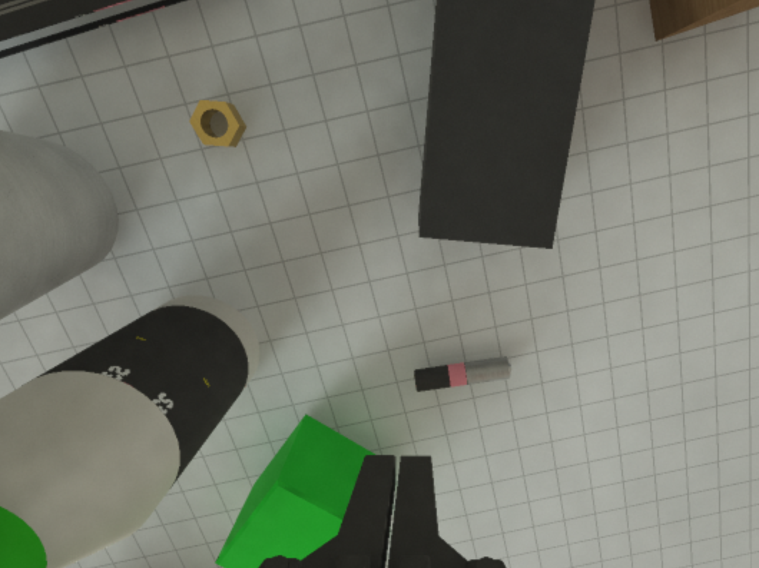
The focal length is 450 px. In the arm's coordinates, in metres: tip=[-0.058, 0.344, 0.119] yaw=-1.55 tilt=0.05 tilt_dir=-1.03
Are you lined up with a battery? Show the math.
Battery: at (461, 374)
Where the gripper would land: (405, 344)
Offset right in the image ≈ 0.026 m
Offset up in the image ≈ -0.011 m
Image right, in the arm's axes = (cos(yaw), sin(yaw)) = (cos(-1.55), sin(-1.55)) = (0.021, -1.000)
Image up, in the arm's axes = (-sin(yaw), cos(yaw)) = (1.000, 0.021)
Move = offset right × image right + offset up × image up = 0.026 × (0.021, -1.000) + (-0.011) × (1.000, 0.021) = (-0.010, -0.026) m
Target = tip + move = (-0.058, 0.344) + (-0.010, -0.026) = (-0.068, 0.318) m
Length of the move = √((-0.010)² + (-0.026)²) = 0.028 m
Lined up (within 0.02 m)? 0.028 ≥ 0.02, so no
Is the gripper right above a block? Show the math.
Block: at (295, 498)
Where the gripper would land: (405, 344)
Offset right in the image ≈ -0.042 m
Offset up in the image ≈ -0.043 m
Image right, in the arm's axes = (cos(yaw), sin(yaw)) = (cos(-1.55), sin(-1.55)) = (0.021, -1.000)
Image up, in the arm's axes = (-sin(yaw), cos(yaw)) = (1.000, 0.021)
Move = offset right × image right + offset up × image up = -0.042 × (0.021, -1.000) + (-0.043) × (1.000, 0.021) = (-0.044, 0.041) m
Target = tip + move = (-0.058, 0.344) + (-0.044, 0.041) = (-0.102, 0.385) m
Length of the move = √((-0.044)² + 0.041²) = 0.060 m
Lined up (within 0.02 m)? 0.060 ≥ 0.02, so no
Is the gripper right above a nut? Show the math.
Nut: at (205, 129)
Where the gripper would land: (405, 344)
Offset right in the image ≈ -0.076 m
Offset up in the image ≈ 0.094 m
Image right, in the arm's axes = (cos(yaw), sin(yaw)) = (cos(-1.55), sin(-1.55)) = (0.021, -1.000)
Image up, in the arm's axes = (-sin(yaw), cos(yaw)) = (1.000, 0.021)
Move = offset right × image right + offset up × image up = -0.076 × (0.021, -1.000) + 0.094 × (1.000, 0.021) = (0.092, 0.078) m
Target = tip + move = (-0.058, 0.344) + (0.092, 0.078) = (0.034, 0.422) m
Length of the move = √(0.092² + 0.078²) = 0.121 m
Lined up (within 0.02 m)? 0.121 ≥ 0.02, so no
